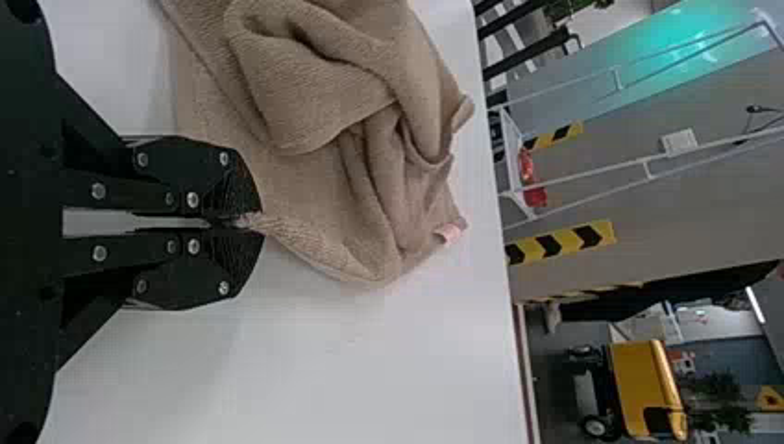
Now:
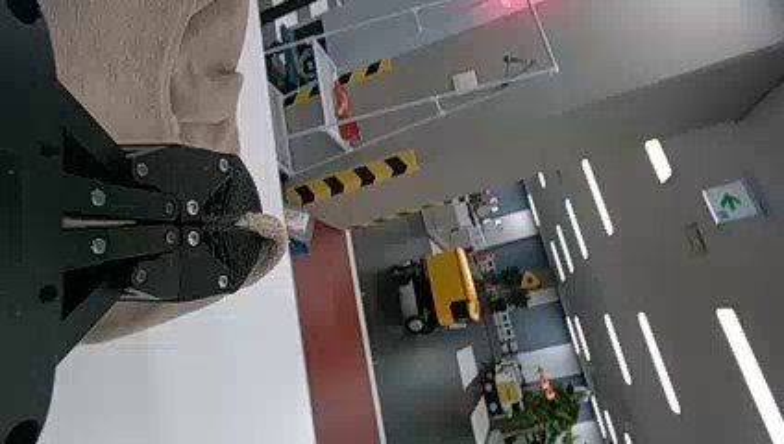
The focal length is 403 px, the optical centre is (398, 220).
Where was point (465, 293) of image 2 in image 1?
[665, 399]
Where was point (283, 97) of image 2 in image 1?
hidden
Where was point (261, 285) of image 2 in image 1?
[489, 371]
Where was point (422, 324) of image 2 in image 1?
[604, 429]
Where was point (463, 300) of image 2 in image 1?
[662, 409]
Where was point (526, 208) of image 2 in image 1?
[742, 301]
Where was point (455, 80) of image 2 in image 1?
[665, 141]
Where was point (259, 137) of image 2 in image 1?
[485, 193]
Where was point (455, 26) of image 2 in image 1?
[664, 82]
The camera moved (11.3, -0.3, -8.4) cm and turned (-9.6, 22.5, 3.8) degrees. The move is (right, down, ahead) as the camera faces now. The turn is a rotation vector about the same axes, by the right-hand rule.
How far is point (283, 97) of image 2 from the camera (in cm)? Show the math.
Match in image 1: hidden, so can't triangulate
Depth ≈ 243.9 cm
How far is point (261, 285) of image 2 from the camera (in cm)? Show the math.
Match in image 1: (489, 371)
Lens distortion: small
With the camera's turn undone = (489, 371) rotated by (9.6, -22.5, -3.8) degrees = (335, 295)
Parallax in x = 335 − 261 = 74 px
Pixels from centre = 335 − 398 = -63 px
Depth = (focal length × move right − pixels from centre × move ahead) ÷ parallax = (403 × 11.3 − (-63) × (-8.4)) ÷ 74 = (4553.9 − 529.2) ÷ 74 = 4024.7 ÷ 74 = 54.4 cm
